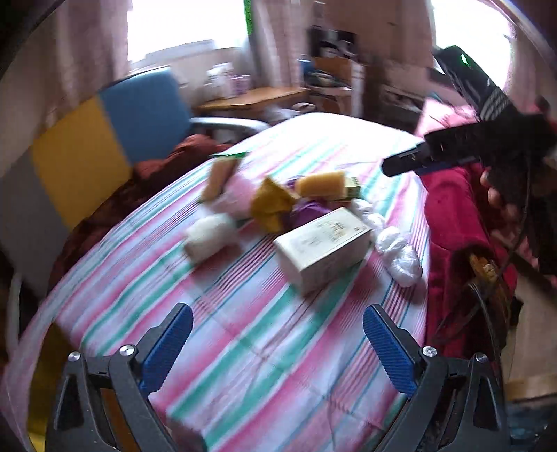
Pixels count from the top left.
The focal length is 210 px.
(1) Range to the cream box seen at 324,243?
Solution: About 0.217 m
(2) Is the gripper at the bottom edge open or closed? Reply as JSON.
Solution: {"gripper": "open"}
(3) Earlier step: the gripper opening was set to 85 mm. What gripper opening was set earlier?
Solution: 85 mm
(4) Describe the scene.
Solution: A large surface with a colourful striped cover holds a pile of small items, including a pale box and some soft-looking colourful things. Two dark gripper fingers reach in from the bottom, and another dark robotic gripper comes in from the right. The background is a blurry room with bright windows and wooden furniture.
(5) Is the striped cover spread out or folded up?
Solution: The striped cover is spread out.
